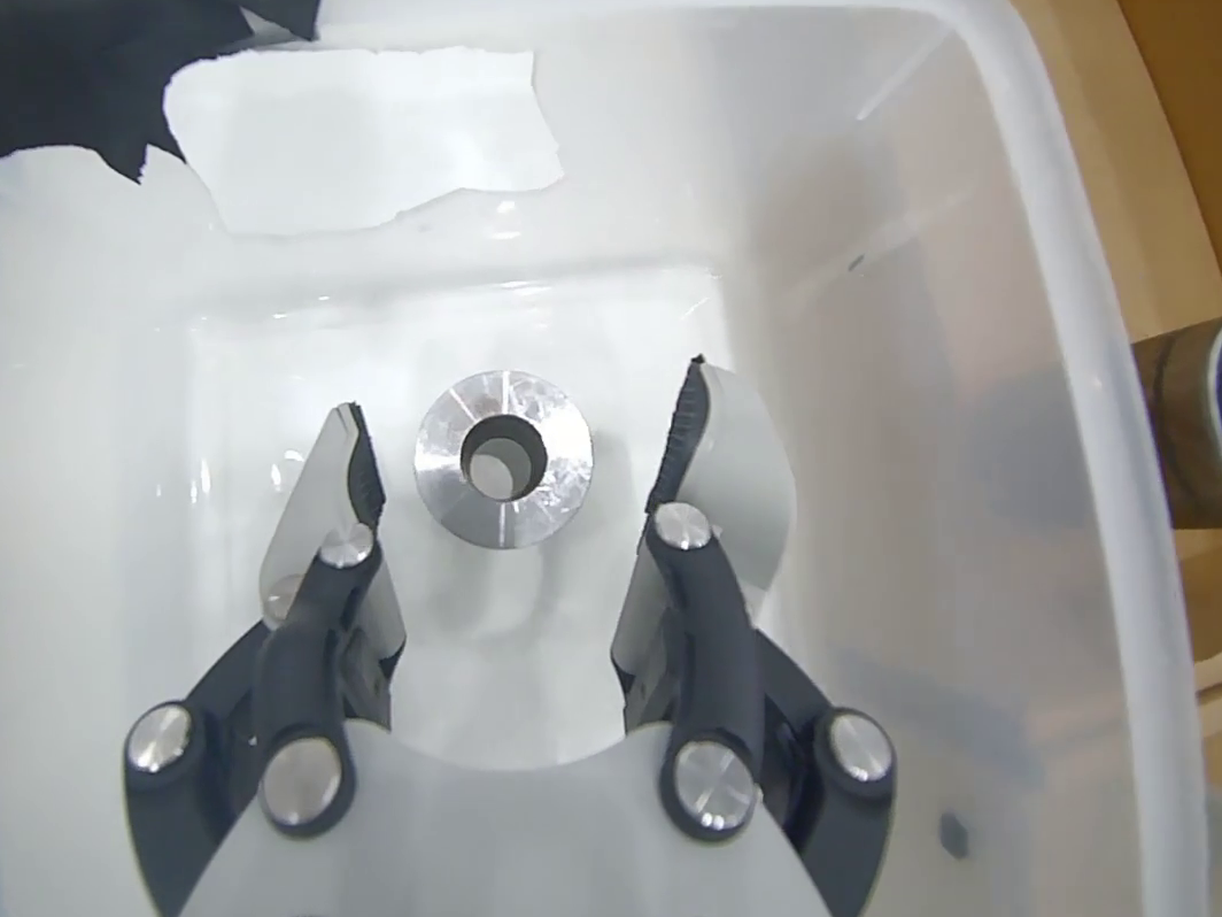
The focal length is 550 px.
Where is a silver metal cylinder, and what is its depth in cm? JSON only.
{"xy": [502, 457], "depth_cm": 12.2}
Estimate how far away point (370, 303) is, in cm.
17.1
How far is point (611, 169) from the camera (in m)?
0.127
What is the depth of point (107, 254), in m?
0.130
